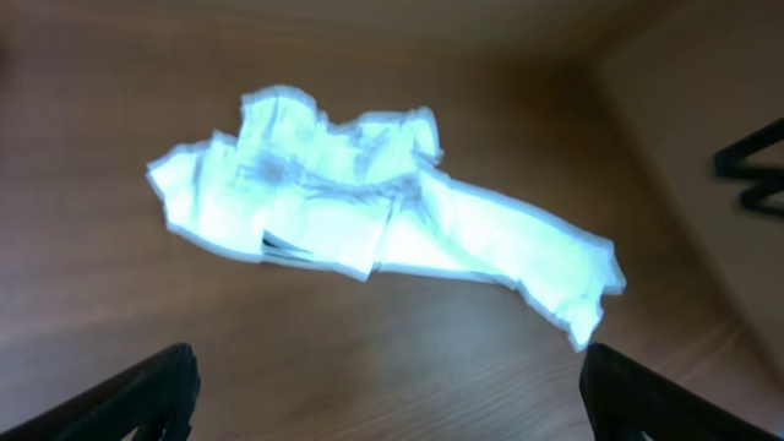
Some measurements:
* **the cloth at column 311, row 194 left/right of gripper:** Left
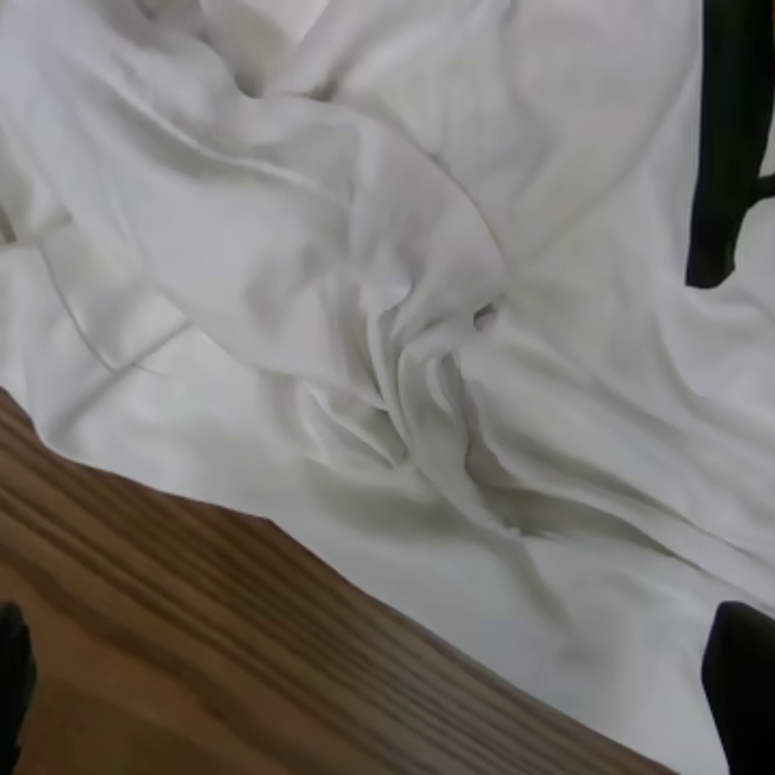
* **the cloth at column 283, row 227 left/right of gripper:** Left
